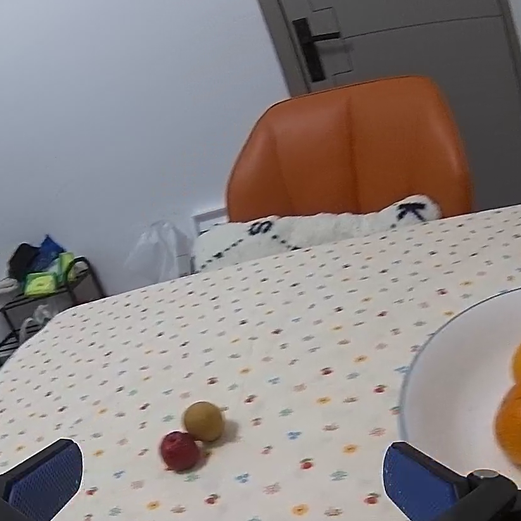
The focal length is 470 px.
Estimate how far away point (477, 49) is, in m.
1.277
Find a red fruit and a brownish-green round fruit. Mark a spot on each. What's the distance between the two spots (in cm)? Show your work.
Red fruit: at (179, 451), depth ≈ 27.5 cm
Brownish-green round fruit: at (204, 420), depth ≈ 28.6 cm
Offset across the image ≈ 2.2 cm
Depth offset = 28.6 − 27.5 = 1.1 cm
Total distance = √(offset across the image² + depth offset²) = √(2.2² + 1.1²) = 2.5 cm
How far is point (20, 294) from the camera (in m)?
1.922
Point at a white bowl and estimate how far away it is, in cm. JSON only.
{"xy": [457, 380], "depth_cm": 23.6}
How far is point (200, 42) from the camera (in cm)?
146.0
